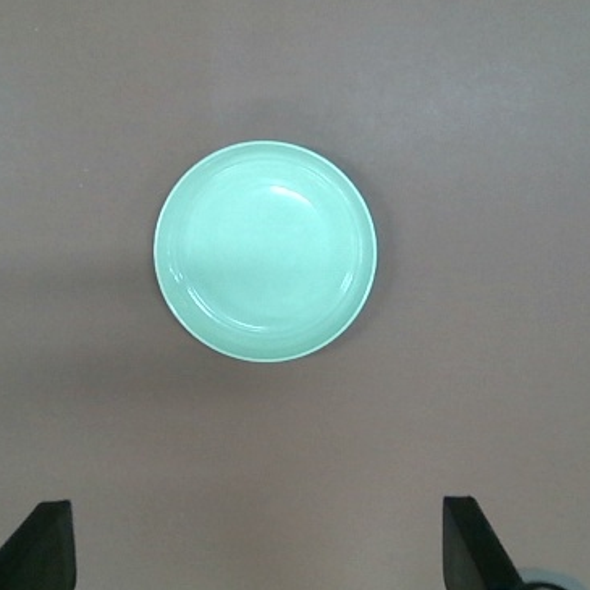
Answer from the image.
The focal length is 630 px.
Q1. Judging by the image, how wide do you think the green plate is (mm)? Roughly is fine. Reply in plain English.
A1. Approximately 197 mm.

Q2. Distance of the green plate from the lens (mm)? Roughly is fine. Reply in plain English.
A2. It's about 575 mm away.

